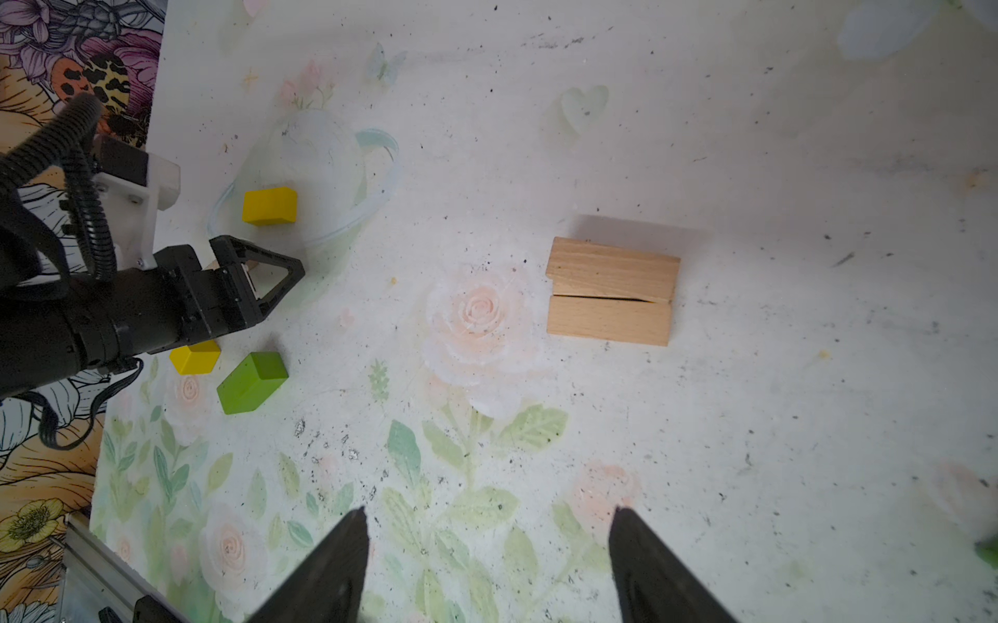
Which of the tan plank at (601, 319) and the yellow cube at (268, 206) is the camera farther from? the yellow cube
Okay, and how long is the tan plank at (601, 319)? 74 millimeters
Tell me the distance from the viewpoint to the lime green block at (258, 375). 326 millimeters
